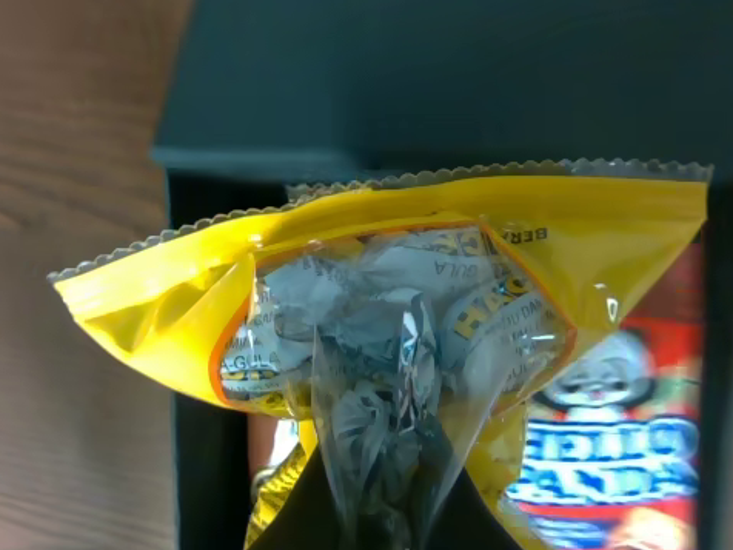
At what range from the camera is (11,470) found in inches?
11.59

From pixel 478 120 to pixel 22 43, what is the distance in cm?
24.8

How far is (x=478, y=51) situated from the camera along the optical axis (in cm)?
17.4

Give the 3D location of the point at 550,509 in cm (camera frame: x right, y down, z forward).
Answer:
(5.8, 7.3, 15.5)

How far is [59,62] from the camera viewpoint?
259mm

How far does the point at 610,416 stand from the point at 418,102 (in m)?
0.117

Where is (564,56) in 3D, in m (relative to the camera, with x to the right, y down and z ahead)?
(0.070, -0.077, 0.173)

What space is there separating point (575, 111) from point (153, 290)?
0.464 ft

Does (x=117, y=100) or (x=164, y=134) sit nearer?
(x=164, y=134)

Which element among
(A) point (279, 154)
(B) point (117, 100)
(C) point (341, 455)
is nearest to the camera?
(C) point (341, 455)

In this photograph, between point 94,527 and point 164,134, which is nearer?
point 164,134

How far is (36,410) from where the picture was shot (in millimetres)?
287

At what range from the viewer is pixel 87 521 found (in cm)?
29.1

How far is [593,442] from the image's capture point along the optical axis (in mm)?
150

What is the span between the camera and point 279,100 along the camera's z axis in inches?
6.61

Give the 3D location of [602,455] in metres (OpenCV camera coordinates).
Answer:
(0.072, 0.055, 0.151)

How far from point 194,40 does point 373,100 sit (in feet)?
0.231

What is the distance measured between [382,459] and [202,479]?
0.160 meters

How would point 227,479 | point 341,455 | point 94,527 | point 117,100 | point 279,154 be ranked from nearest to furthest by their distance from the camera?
point 341,455, point 279,154, point 227,479, point 117,100, point 94,527

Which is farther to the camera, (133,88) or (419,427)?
(133,88)

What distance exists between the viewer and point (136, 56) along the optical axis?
25.3cm

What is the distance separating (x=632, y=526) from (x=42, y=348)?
29.6 centimetres

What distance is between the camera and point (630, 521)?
153mm
